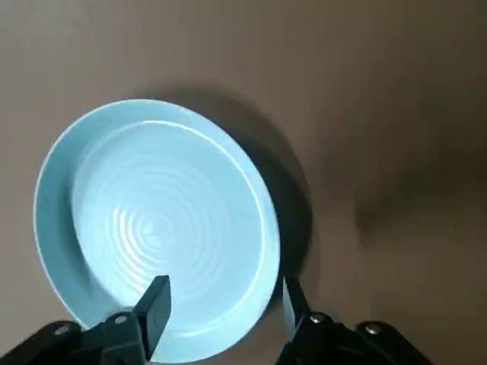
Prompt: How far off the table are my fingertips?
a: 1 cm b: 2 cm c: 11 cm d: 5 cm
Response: d

